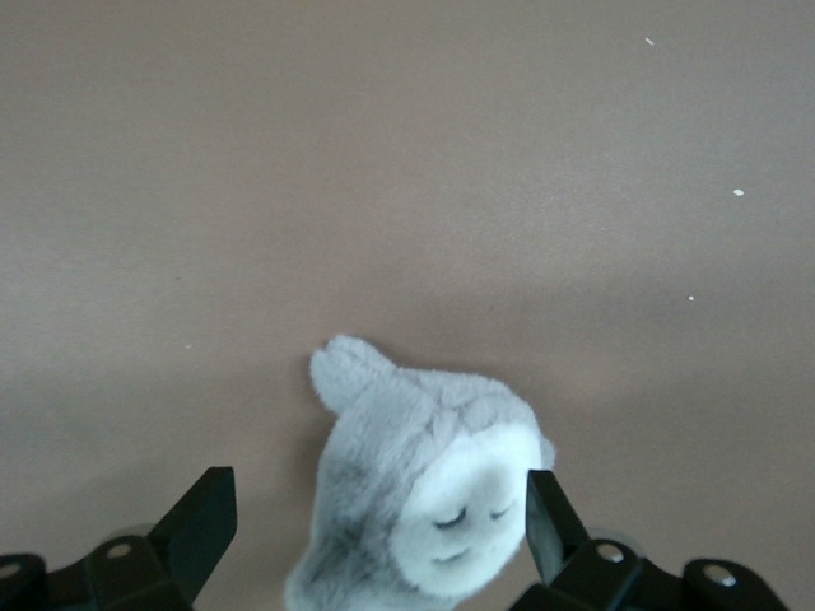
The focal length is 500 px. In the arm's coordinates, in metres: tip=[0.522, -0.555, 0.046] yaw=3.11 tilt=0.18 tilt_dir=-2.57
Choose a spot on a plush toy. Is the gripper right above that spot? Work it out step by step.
Plush toy: at (428, 503)
Spot straight below the gripper: (380, 497)
Offset right in the image ≈ 0.012 m
Offset up in the image ≈ 0.004 m
Image right, in the arm's axes = (cos(yaw), sin(yaw)) = (cos(3.11), sin(3.11)) = (-1.000, 0.032)
Image up, in the arm's axes = (-sin(yaw), cos(yaw)) = (-0.032, -1.000)
Move = offset right × image right + offset up × image up = 0.012 × (-1.000, 0.032) + 0.004 × (-0.032, -1.000) = (-0.012, -0.004) m
Goal = tip + move = (0.522, -0.555) + (-0.012, -0.004) = (0.510, -0.559) m
Length of the move = √((-0.012)² + (-0.004)²) = 0.013 m
Lined up (within 0.02 m)? 0.013 < 0.02, so yes
